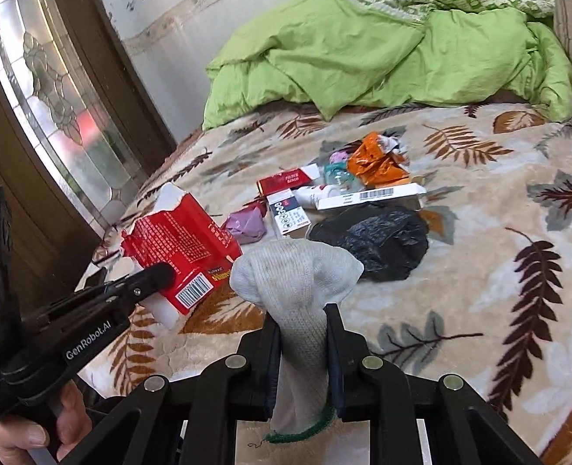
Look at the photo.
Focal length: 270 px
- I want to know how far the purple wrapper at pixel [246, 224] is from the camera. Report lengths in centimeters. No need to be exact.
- 32 centimeters
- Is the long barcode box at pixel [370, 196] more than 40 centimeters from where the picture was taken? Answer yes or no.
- no
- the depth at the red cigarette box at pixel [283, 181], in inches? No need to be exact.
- 14 inches
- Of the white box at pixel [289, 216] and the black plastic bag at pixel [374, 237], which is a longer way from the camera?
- the white box
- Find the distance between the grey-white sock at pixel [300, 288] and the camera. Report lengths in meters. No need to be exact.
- 0.12 meters
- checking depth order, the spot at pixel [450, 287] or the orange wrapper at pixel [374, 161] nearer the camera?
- the spot at pixel [450, 287]
